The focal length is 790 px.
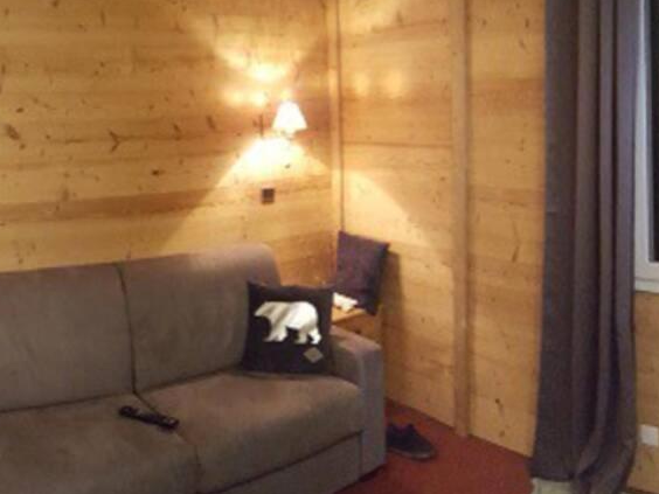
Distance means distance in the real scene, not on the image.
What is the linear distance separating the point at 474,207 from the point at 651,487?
4.60ft

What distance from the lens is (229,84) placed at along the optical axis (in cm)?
414

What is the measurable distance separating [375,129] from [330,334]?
1.32 metres

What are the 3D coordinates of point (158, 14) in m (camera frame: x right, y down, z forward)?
(-0.85, -1.16, 3.85)

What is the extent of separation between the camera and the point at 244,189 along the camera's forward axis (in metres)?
4.25

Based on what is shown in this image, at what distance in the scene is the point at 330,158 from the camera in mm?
4645

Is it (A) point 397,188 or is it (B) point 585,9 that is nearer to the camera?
(B) point 585,9

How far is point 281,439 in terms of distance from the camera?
120 inches

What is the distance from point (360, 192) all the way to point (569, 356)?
61.1 inches

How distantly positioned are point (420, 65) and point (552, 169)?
38.2 inches

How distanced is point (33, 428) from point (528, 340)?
2157 millimetres

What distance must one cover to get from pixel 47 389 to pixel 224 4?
215 cm

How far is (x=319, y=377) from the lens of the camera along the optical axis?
3426 millimetres

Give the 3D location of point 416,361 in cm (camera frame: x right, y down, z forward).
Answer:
(45, 60, 424)

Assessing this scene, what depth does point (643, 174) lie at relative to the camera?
329cm

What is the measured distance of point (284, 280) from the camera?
178 inches

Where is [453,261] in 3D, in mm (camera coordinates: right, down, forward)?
(605, 66, 3930)

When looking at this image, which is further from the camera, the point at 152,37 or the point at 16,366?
the point at 152,37

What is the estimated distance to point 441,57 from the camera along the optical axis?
12.8 feet

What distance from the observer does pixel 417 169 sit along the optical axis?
4.10 metres

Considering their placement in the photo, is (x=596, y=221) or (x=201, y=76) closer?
(x=596, y=221)
